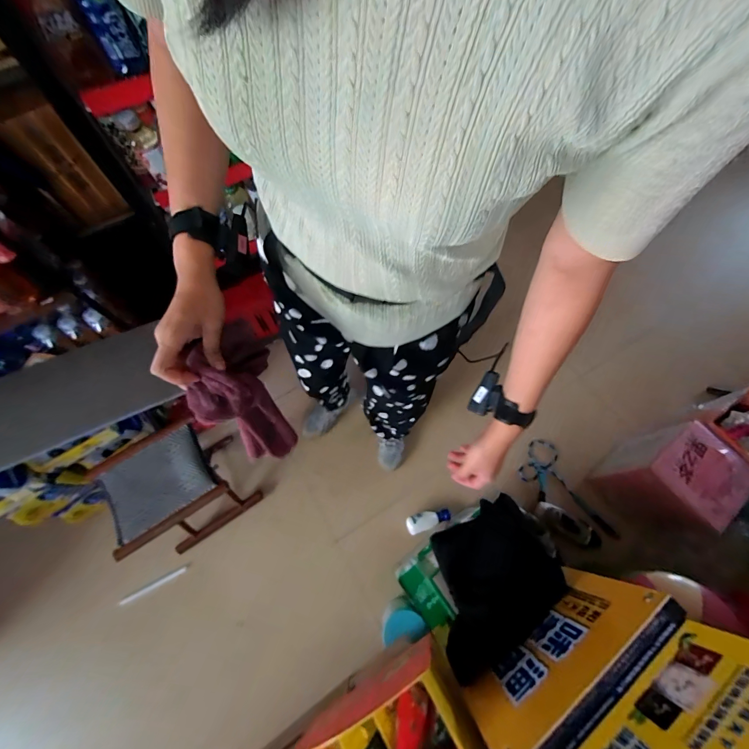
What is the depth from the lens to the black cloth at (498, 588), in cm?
69.1
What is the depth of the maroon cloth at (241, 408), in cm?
52.2
